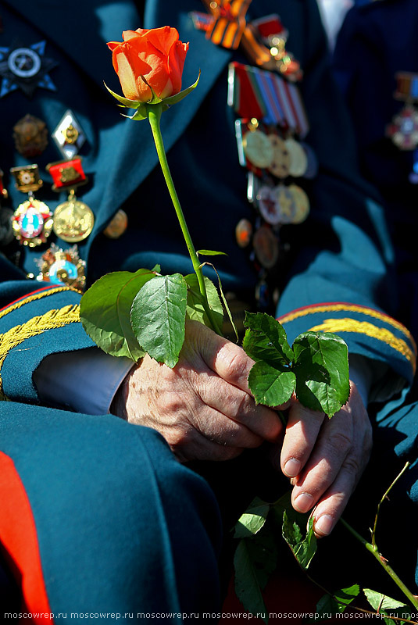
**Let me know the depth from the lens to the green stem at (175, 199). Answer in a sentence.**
The scene depth at the green stem at (175, 199) is 58.2 centimeters.

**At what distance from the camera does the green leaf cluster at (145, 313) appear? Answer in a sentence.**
The green leaf cluster at (145, 313) lies at roughly 58.3 centimeters from the camera.

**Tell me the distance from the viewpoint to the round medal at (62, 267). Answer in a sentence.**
The round medal at (62, 267) has a depth from the camera of 80.0 centimeters.

